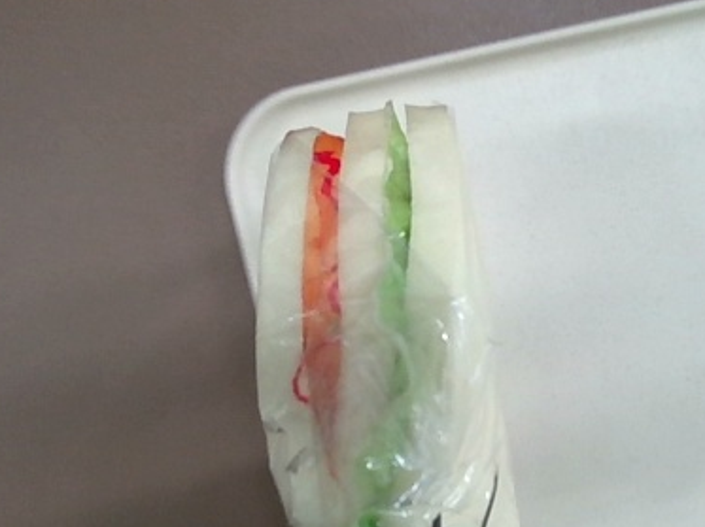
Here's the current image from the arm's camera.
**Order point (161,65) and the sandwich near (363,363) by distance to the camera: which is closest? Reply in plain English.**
Pretty sure it's the sandwich near (363,363).

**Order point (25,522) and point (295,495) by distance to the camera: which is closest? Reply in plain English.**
Pretty sure it's point (295,495).

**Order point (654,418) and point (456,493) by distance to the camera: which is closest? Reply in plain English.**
Pretty sure it's point (456,493).

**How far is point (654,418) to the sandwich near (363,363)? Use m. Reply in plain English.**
Just about 0.193 meters.

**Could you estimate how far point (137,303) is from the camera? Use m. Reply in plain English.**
I'd estimate 0.314 meters.

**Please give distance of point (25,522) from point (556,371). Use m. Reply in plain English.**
It comes to 0.240 meters.

